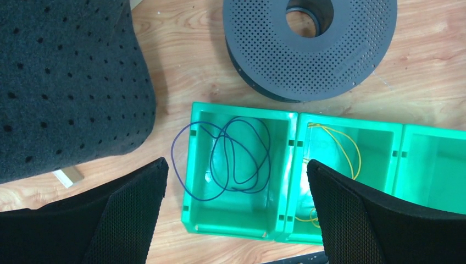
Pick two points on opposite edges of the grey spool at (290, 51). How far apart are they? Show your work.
Real size ≈ 18.2 cm
Opposite edges: (228, 51), (386, 51)
Apparent size = 386 - 228 = 158 px
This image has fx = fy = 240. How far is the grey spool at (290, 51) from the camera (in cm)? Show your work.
Distance from the camera = focal length · real size / apparent size = 240 · 18.2 / 158 = 27.6 cm
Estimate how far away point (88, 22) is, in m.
0.196
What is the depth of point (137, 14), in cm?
33.1
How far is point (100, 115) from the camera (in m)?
0.204
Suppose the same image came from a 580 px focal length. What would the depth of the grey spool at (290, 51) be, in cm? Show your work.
Distance from the camera = focal length · real size / apparent size = 580 · 18.2 / 158 = 66.8 cm
